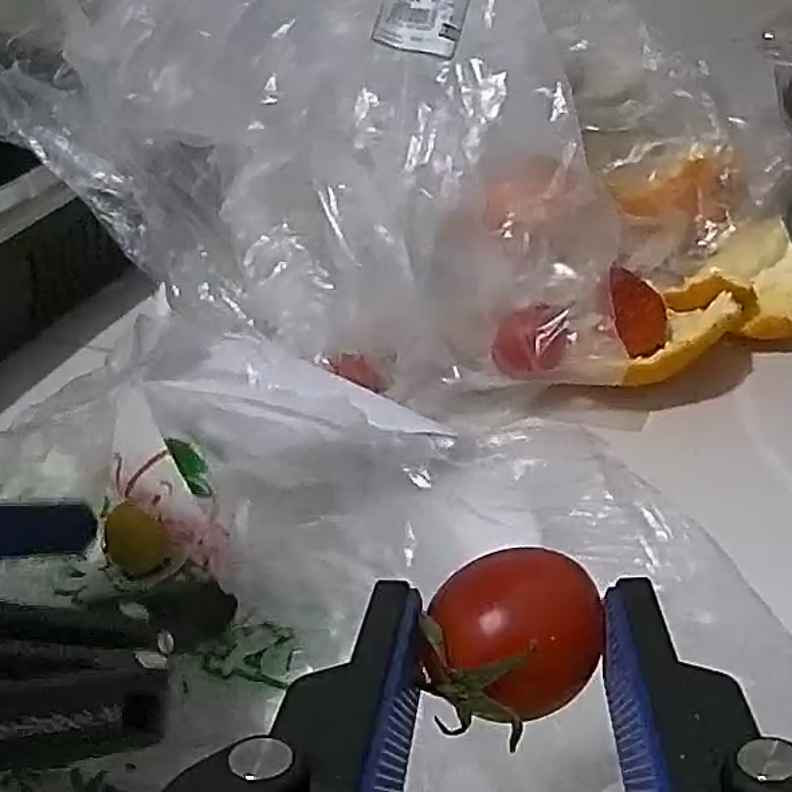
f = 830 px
Sliding the red tomato near column 518, row 619 straight sideways out of the frame, which way is the longer trip, right or left? left
Which side of the image centre is crowded by the red tomato near column 518, row 619, left or right? right
